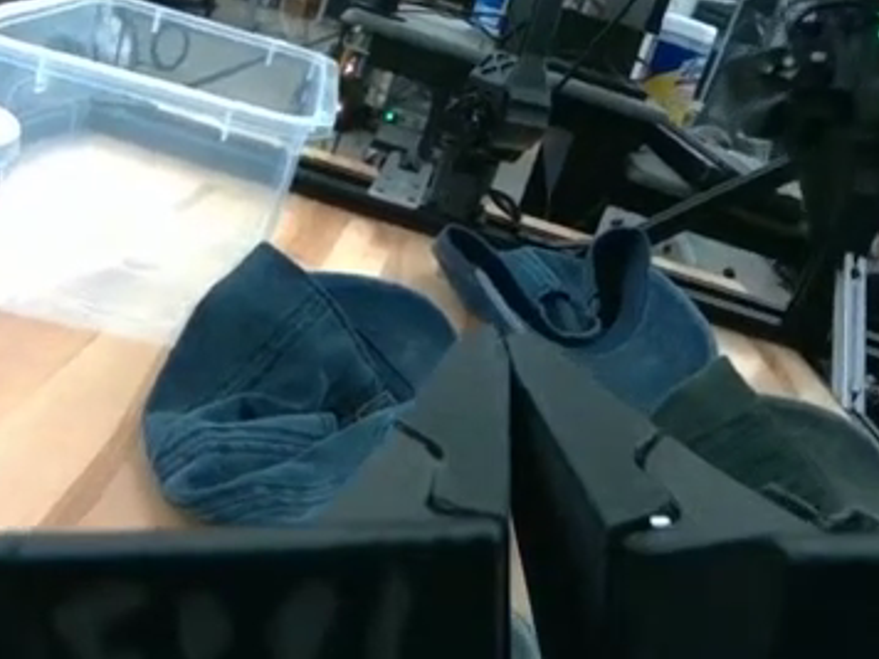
### Moving forward 400 millimetres along where it's aimed, does the hand stay short of the blue hat at (309, 351)? (yes/no)
no

### Should the TCP slide left or right to align with the blue hat at (309, 351)? Reply in plain English.
Going by the photo, left.

